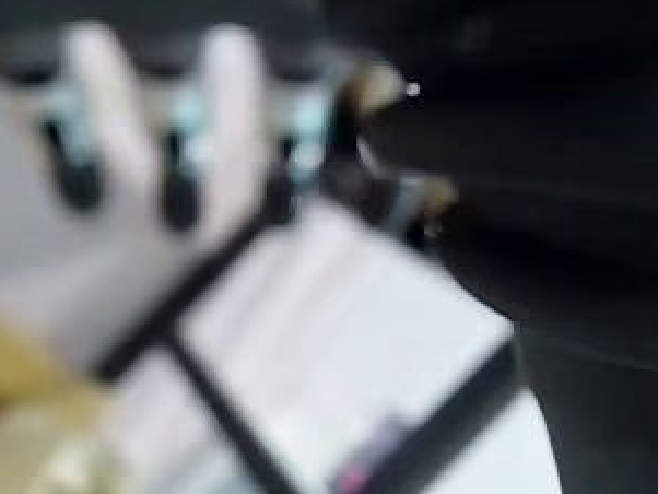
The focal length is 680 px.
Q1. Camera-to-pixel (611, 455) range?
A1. 8.7 cm

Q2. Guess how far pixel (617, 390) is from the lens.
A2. 8.3 cm

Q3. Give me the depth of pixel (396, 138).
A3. 7.8 cm

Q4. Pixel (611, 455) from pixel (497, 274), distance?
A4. 2.9 cm

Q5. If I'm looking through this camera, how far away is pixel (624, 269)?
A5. 7.2 cm

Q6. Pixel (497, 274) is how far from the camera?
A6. 7.9 cm

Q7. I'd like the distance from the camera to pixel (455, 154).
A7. 7.2 cm

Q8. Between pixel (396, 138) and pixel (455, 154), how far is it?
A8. 0.8 cm

